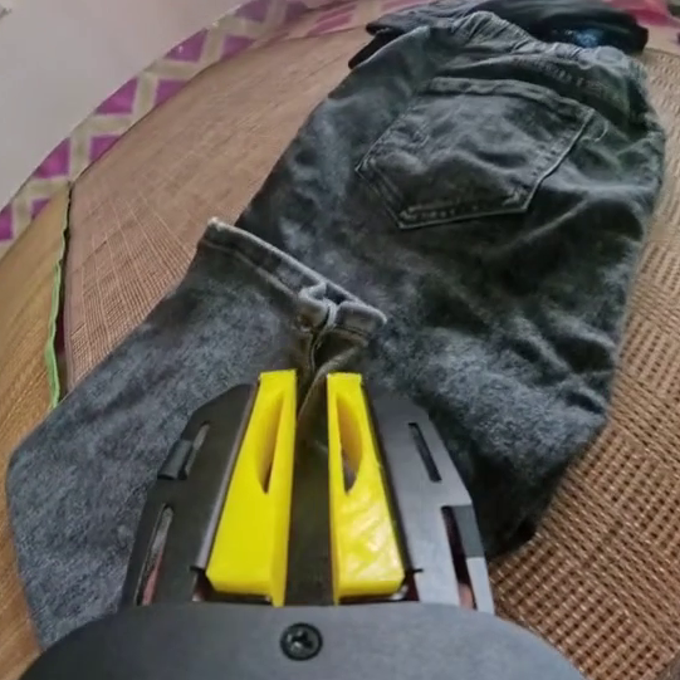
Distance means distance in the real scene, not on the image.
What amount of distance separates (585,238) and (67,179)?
306.3 centimetres

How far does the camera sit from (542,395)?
24.5 centimetres

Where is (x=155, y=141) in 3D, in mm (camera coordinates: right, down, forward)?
(-841, -951, 1393)

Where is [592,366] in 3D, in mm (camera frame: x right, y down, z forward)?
(201, 17, 244)

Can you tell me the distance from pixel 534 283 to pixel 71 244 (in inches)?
57.44

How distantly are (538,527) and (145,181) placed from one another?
1377 millimetres

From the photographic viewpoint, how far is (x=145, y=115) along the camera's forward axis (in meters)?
2.141

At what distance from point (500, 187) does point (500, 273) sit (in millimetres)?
100

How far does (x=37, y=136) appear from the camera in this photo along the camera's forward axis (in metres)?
1.746

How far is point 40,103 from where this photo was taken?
1.633 meters

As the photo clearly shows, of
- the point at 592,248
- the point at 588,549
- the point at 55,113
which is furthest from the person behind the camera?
the point at 55,113

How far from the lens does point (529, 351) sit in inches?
10.67

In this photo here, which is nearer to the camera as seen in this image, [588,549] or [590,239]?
[588,549]

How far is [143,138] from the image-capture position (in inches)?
61.80

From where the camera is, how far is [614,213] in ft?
0.926

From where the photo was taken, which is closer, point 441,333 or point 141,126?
point 441,333

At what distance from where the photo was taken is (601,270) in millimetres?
277

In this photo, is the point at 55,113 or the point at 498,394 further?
the point at 55,113

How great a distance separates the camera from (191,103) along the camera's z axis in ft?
5.159

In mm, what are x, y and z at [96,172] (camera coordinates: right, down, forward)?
(-1417, -1030, 1686)

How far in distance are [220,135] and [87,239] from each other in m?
0.578

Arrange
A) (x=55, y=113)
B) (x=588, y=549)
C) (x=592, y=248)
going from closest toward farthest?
(x=588, y=549)
(x=592, y=248)
(x=55, y=113)

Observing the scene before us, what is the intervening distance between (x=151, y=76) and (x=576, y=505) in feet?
10.505
